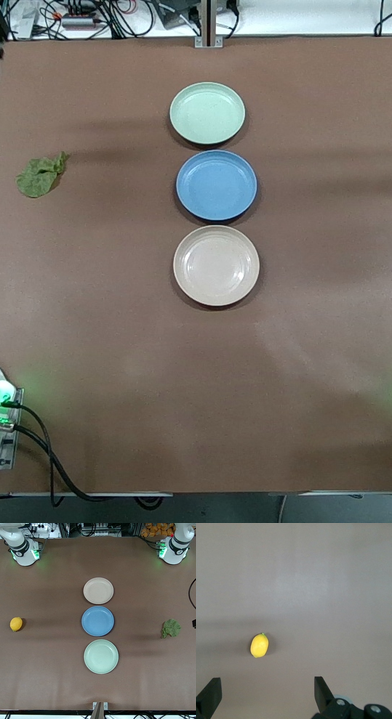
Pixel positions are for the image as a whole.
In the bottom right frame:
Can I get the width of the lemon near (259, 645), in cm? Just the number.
6.3
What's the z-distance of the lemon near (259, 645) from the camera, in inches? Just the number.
21.7
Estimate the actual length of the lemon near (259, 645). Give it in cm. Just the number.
9.2
